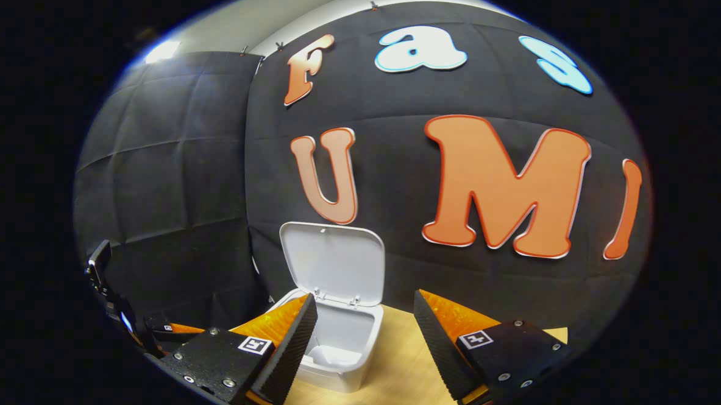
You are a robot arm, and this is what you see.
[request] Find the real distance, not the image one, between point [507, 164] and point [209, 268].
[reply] around 110.1 cm
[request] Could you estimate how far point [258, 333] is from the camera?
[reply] around 7.2 cm
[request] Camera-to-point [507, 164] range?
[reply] around 30.7 cm
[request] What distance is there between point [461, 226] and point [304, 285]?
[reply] around 41.1 cm
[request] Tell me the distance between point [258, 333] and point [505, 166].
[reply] around 44.9 cm
